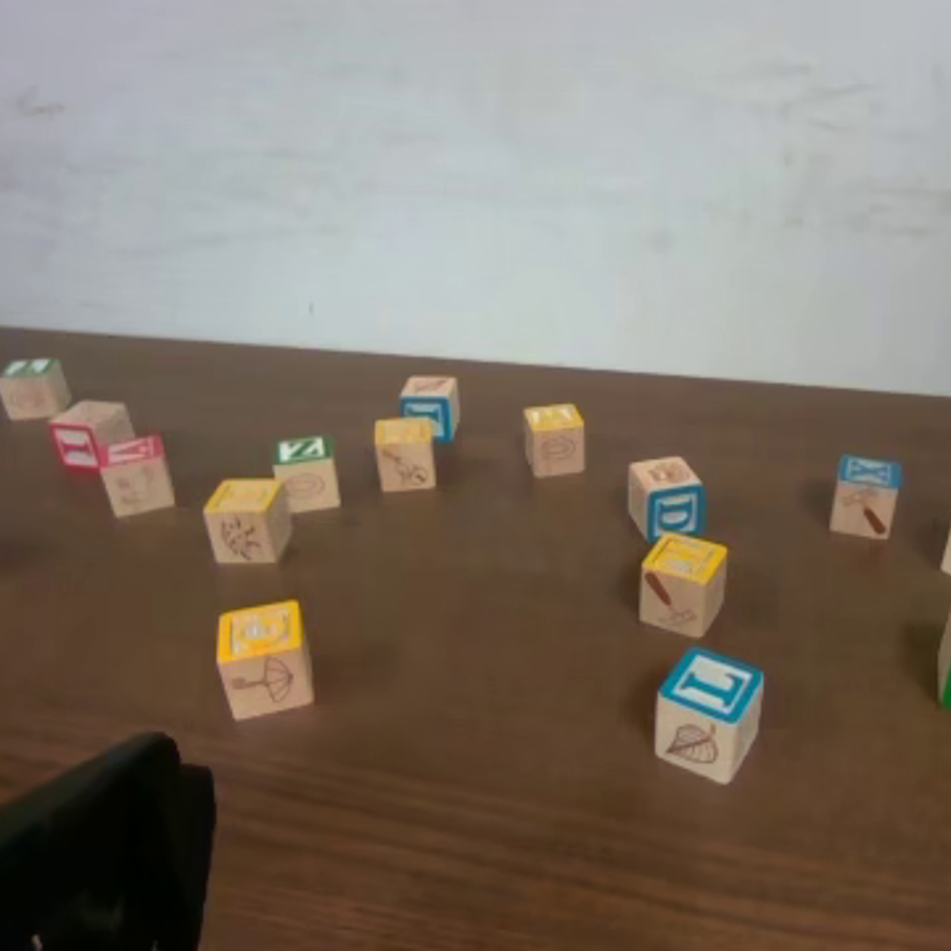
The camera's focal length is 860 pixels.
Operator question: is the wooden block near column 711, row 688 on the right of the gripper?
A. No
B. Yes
B. Yes
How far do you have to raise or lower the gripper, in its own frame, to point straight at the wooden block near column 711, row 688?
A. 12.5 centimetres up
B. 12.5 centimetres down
B. 12.5 centimetres down
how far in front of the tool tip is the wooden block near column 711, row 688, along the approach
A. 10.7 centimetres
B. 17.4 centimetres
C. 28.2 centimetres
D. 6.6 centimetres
B. 17.4 centimetres
